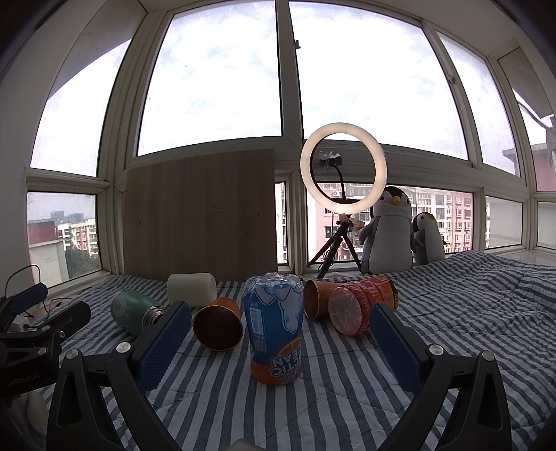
the spot at pixel column 124, row 258 z-depth: 62.0cm
the spot at pixel column 200, row 118 camera depth: 65.4cm
the spot at pixel column 124, row 258 distance from the spot at pixel column 200, row 118: 57.9cm
Euclidean the spot at pixel column 273, row 156–the spot at pixel column 218, row 149: 19.3cm
estimated depth of the spot at pixel column 293, row 297: 20.1cm
sensor-to-spot at pixel column 218, row 149 distance: 64.3cm
distance camera to the spot at pixel column 273, row 156: 61.2cm
